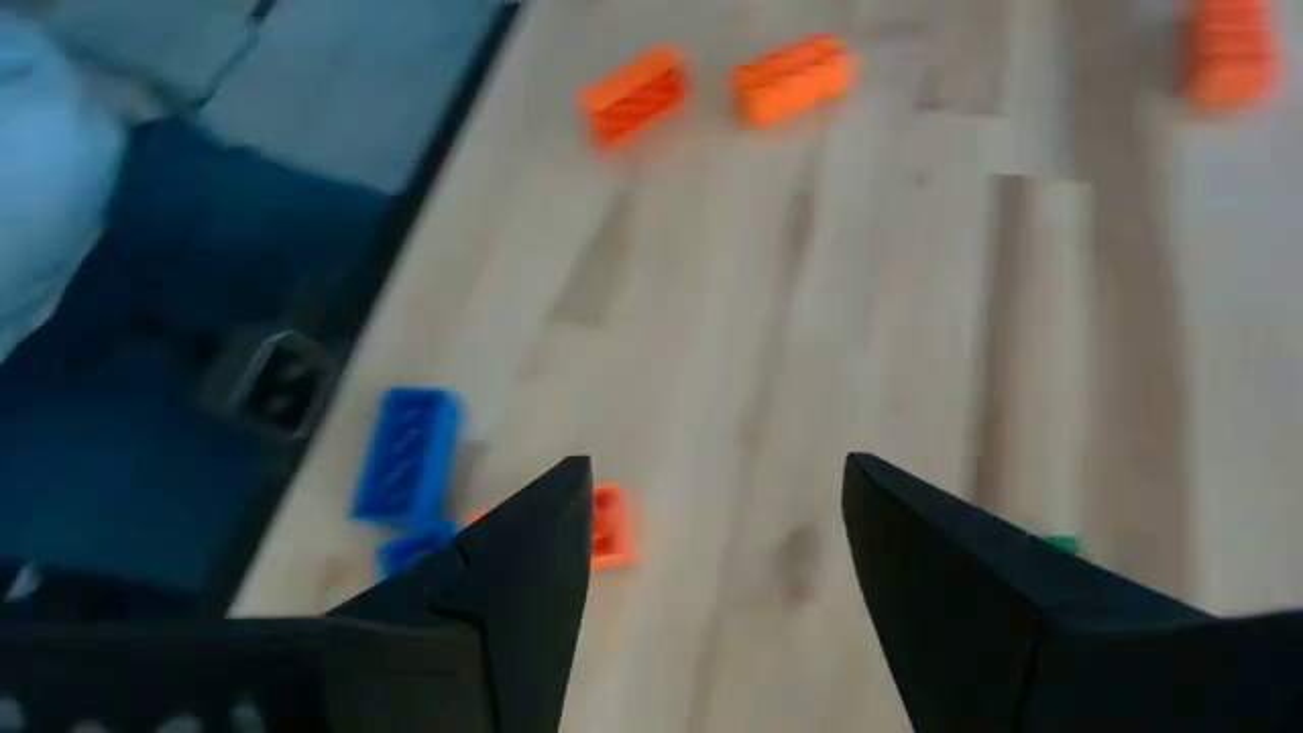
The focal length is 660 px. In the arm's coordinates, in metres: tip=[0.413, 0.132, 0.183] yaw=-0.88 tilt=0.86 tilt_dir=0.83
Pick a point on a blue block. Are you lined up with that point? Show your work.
Blue block: pixel (414, 440)
Where the gripper would land if lowered vertically: (760, 620)
Gap right in the picture: about -0.154 m
Gap up in the picture: about 0.078 m
Picture right, in the arm's axes = (cos(yaw), sin(yaw)) = (cos(-0.88), sin(-0.88)) = (0.637, -0.771)
Picture up, in the arm's axes = (-sin(yaw), cos(yaw)) = (0.771, 0.637)
Move = gap right * picture right + gap up * picture up = -0.154 * (0.637, -0.771) + 0.078 * (0.771, 0.637) = (-0.038, 0.168) m
Goal = tip + move = (0.413, 0.132) + (-0.038, 0.168) = (0.375, 0.300) m
Length of the move = sqrt((-0.038)^2 + 0.168^2) = 0.172 m
Lined up (within 0.02 m)? 0.172 >= 0.02, so no
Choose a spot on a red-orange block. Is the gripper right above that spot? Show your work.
Red-orange block: pixel (640, 92)
Where the gripper would land if lowered vertically: (760, 620)
Gap right in the picture: about -0.048 m
Gap up in the picture: about 0.280 m
Picture right, in the arm's axes = (cos(yaw), sin(yaw)) = (cos(-0.88), sin(-0.88)) = (0.637, -0.771)
Picture up, in the arm's axes = (-sin(yaw), cos(yaw)) = (0.771, 0.637)
Move = gap right * picture right + gap up * picture up = -0.048 * (0.637, -0.771) + 0.280 * (0.771, 0.637) = (0.185, 0.215) m
Goal = tip + move = (0.413, 0.132) + (0.185, 0.215) = (0.598, 0.347) m
Length of the move = sqrt(0.185^2 + 0.215^2) = 0.284 m
Lined up (within 0.02 m)? 0.284 >= 0.02, so no
